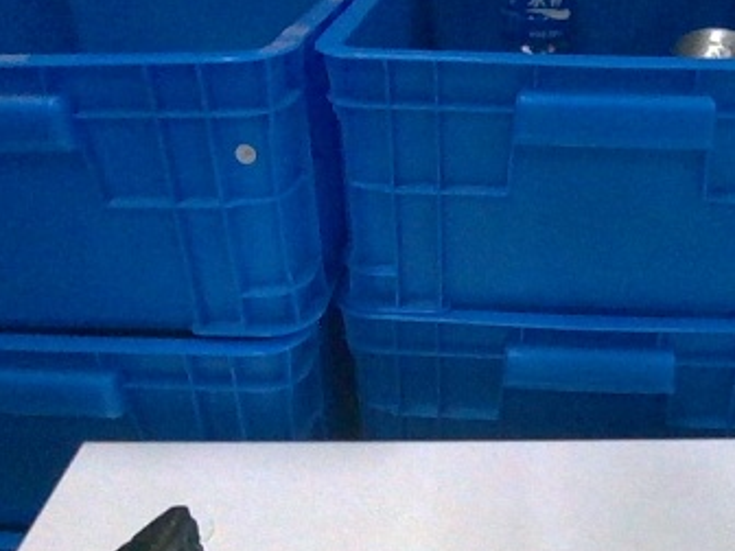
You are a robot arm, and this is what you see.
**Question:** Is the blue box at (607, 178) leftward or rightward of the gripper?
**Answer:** right

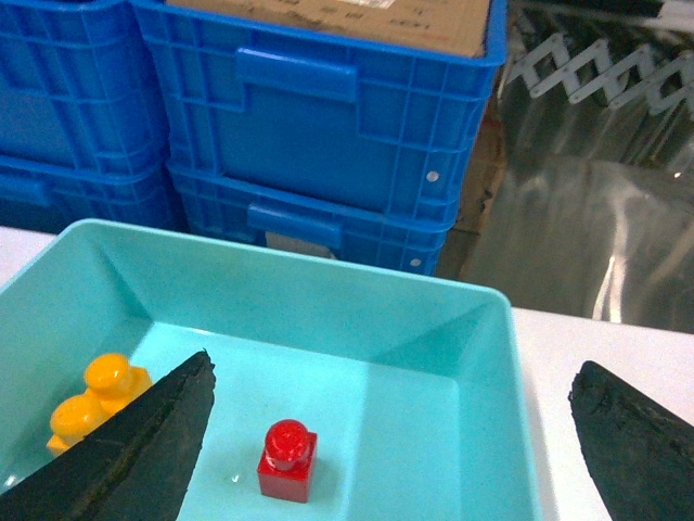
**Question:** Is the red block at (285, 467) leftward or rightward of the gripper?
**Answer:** left

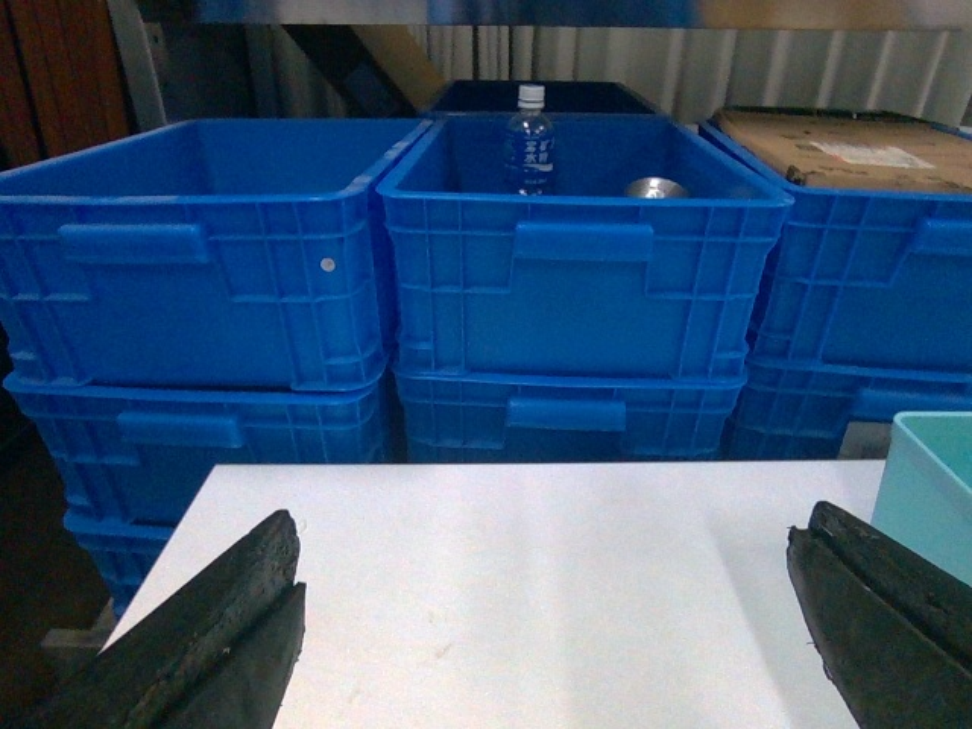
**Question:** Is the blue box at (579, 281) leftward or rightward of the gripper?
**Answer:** right

